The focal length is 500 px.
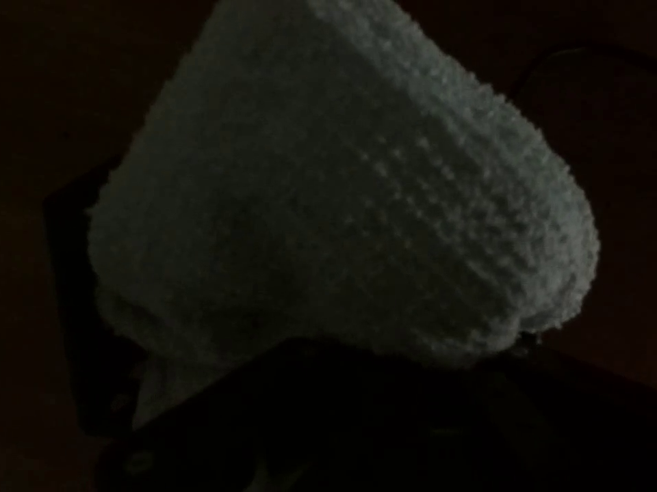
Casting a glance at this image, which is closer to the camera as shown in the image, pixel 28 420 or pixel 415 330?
pixel 415 330

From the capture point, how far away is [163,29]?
22.8 cm

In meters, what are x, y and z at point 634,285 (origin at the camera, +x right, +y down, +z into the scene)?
(0.157, 0.020, 0.274)

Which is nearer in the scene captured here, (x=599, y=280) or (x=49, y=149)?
(x=49, y=149)

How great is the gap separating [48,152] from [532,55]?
240mm

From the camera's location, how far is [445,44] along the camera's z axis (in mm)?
229

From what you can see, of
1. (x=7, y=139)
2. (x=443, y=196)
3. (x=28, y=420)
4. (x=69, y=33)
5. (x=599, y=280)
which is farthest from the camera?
(x=28, y=420)

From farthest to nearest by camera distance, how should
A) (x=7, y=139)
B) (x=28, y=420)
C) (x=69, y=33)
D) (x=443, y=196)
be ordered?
(x=28, y=420)
(x=7, y=139)
(x=69, y=33)
(x=443, y=196)

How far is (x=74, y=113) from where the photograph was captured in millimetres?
245

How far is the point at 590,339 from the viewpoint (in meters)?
0.29

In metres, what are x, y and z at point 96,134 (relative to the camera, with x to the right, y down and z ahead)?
(-0.119, -0.057, 0.249)

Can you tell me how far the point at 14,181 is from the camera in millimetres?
260

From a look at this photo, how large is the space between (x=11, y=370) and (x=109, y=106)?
0.19 metres

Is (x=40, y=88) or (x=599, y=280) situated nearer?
(x=40, y=88)

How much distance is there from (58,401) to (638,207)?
0.36m

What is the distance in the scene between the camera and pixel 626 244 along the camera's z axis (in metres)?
0.27

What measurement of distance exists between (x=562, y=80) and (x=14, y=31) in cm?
25.6

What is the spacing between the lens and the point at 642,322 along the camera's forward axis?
11.17 inches

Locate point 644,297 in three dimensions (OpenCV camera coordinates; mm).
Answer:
(164, 27, 277)

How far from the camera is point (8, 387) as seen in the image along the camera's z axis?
0.32 metres

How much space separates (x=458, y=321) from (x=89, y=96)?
0.734 ft

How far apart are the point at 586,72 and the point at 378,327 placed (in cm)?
19.4

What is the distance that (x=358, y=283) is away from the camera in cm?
9.4
